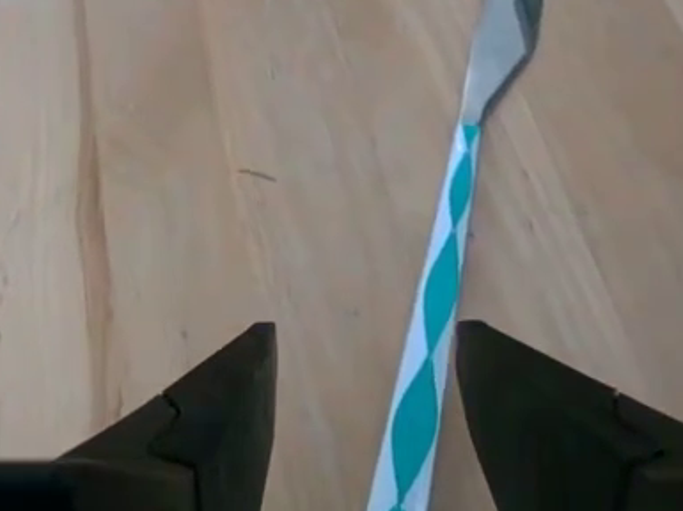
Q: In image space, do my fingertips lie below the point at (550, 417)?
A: no
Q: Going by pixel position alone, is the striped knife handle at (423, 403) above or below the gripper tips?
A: below
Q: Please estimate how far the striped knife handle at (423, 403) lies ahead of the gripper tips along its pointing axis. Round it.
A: 0.02 meters
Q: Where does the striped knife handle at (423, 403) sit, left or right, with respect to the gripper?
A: right
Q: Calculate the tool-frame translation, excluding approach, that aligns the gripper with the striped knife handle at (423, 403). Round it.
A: 0.02 meters right, 0.03 meters down
